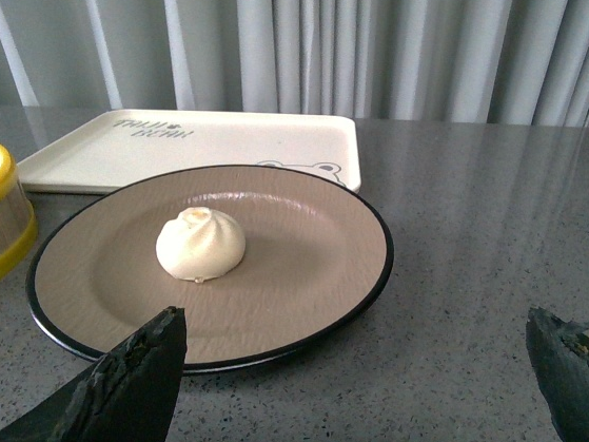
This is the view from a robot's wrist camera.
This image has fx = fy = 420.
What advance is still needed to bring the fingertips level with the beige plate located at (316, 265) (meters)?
Roughly 0.162 meters
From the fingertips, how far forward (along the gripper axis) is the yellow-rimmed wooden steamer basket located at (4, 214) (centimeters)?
Roughly 20.1 centimeters
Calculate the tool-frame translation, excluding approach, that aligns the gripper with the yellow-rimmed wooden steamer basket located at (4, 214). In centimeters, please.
Left by 24.3 centimeters, down by 8.1 centimeters
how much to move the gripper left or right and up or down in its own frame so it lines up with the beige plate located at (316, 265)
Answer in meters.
Left by 0.006 meters, down by 0.099 meters
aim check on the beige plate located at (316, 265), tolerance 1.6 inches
No
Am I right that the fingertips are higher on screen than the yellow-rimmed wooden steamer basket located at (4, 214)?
No
